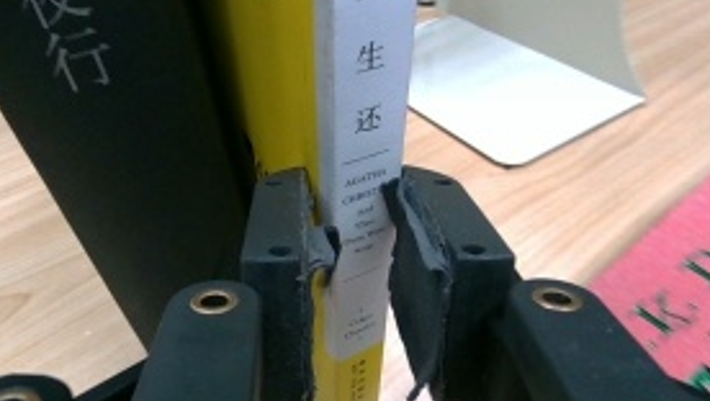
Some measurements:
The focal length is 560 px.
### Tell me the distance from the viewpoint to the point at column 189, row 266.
Depth: 128 millimeters.

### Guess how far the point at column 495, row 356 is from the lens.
Its depth is about 84 millimeters.

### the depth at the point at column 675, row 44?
Looks like 313 millimeters.

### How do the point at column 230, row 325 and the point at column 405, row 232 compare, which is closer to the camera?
The closer one is the point at column 230, row 325.

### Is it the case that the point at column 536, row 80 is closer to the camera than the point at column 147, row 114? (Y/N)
N

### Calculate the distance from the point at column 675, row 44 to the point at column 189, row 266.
About 296 millimeters.

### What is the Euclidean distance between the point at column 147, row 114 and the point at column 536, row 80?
224 millimeters or so.

